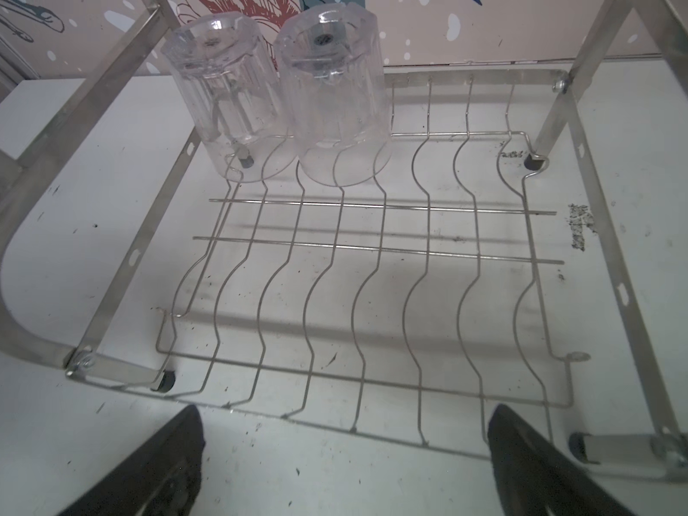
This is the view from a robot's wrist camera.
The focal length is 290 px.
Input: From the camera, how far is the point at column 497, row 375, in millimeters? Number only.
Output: 212
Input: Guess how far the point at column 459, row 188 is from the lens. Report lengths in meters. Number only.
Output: 0.284
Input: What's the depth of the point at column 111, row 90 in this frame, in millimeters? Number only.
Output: 183
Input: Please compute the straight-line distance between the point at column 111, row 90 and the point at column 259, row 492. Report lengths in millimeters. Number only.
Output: 266
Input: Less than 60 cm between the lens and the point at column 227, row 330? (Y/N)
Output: Y
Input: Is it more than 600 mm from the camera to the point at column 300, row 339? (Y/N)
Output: N
